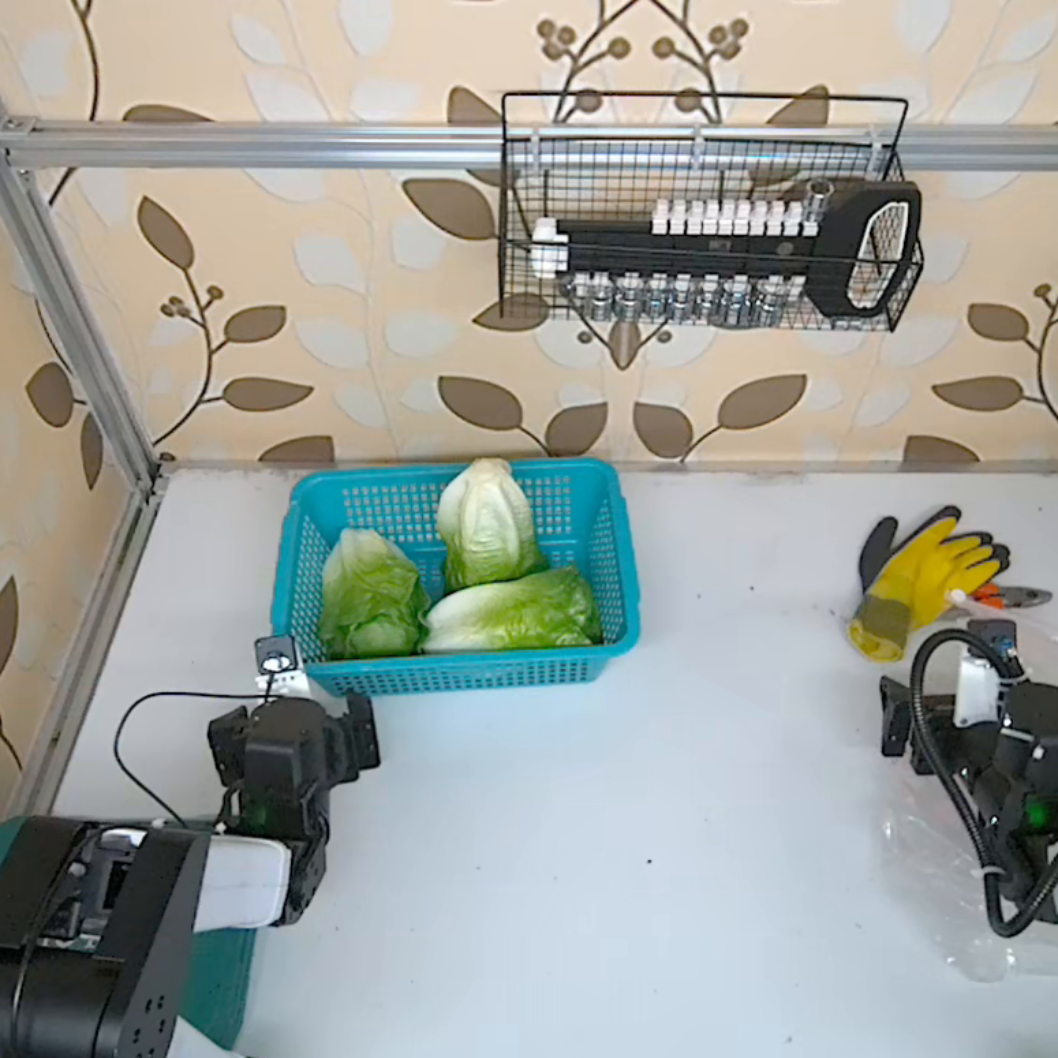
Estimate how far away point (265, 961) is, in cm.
86.8
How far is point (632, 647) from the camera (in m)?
0.956
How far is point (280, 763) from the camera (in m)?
0.727
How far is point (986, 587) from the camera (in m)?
1.079
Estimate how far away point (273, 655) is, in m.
0.824
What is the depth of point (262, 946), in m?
0.871
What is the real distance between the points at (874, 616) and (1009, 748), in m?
0.333
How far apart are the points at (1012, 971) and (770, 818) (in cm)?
22.9
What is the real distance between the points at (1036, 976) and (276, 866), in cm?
62.6
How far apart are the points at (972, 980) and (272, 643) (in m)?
0.648
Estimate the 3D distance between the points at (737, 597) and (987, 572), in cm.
26.8
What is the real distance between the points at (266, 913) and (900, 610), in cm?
70.5
